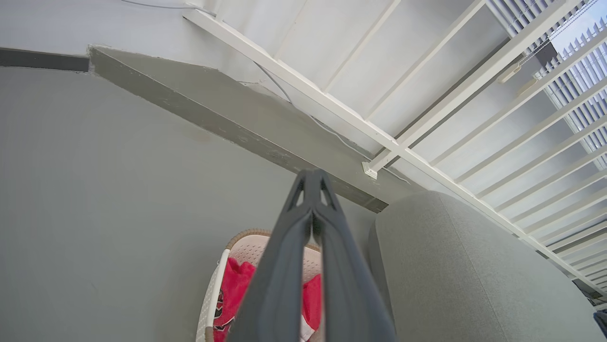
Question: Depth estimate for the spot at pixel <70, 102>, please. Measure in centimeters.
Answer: 52.0

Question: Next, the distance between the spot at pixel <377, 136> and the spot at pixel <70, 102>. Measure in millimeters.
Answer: 910

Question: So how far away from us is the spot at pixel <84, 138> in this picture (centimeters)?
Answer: 49.1

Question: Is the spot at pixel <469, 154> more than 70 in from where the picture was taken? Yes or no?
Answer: no

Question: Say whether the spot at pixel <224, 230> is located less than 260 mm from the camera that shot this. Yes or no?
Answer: no

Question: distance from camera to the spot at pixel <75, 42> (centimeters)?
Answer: 53.2

